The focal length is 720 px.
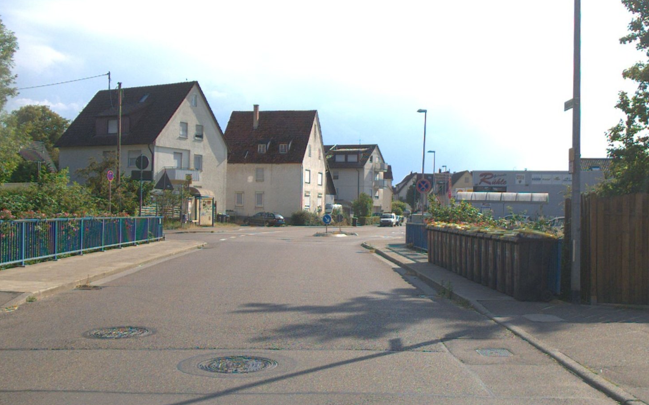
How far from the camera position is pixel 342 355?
791 cm

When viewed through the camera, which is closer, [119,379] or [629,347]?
[119,379]

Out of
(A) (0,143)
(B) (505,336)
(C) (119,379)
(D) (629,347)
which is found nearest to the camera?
(C) (119,379)

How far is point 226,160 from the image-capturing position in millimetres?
68549

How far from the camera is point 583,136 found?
466 inches

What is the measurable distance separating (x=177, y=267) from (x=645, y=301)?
11.3m

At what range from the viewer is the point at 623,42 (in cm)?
2390

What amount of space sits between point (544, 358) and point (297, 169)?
7239 cm

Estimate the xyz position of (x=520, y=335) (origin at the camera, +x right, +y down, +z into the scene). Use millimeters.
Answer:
(2509, 1623, 9132)

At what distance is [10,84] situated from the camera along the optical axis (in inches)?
1159

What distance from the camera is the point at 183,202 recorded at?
4717 centimetres

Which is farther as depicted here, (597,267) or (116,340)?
(597,267)

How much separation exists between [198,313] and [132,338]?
2.00 metres

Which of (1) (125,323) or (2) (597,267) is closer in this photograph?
(1) (125,323)

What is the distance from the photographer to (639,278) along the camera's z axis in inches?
451

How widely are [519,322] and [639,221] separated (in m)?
3.01

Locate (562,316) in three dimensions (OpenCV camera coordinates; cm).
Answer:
(354, 162, 1059)

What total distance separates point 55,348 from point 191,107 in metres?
57.7

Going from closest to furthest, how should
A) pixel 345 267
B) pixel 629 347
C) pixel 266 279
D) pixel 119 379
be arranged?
pixel 119 379
pixel 629 347
pixel 266 279
pixel 345 267

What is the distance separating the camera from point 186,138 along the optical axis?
6396cm

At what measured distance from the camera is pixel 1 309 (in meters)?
10.8

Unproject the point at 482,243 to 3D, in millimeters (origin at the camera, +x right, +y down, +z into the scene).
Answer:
(3225, 804, 14623)

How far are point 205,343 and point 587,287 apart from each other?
7.19 meters
